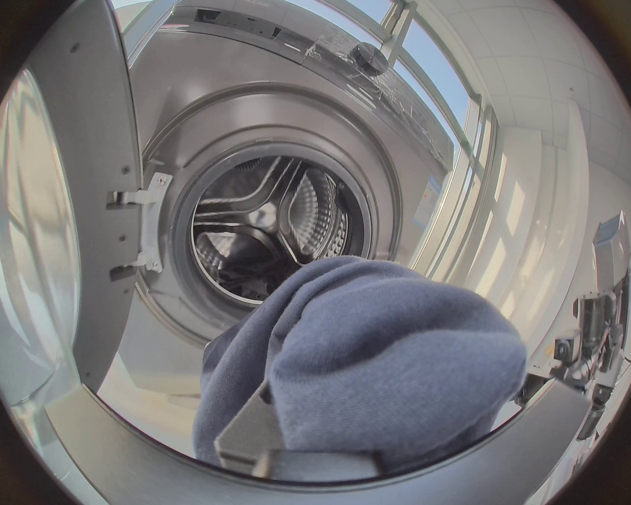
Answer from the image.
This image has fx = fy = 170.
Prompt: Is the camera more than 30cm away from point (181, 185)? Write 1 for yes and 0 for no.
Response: 0

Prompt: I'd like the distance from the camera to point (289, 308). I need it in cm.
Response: The camera is 6.9cm from point (289, 308).

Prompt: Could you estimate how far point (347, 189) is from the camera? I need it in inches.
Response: Somewhere near 10.0in.

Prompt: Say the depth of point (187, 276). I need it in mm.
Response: Approximately 203mm.

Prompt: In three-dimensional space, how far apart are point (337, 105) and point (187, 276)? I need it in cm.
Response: That's roughly 31.2cm.

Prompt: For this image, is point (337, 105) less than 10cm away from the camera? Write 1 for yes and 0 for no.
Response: 0

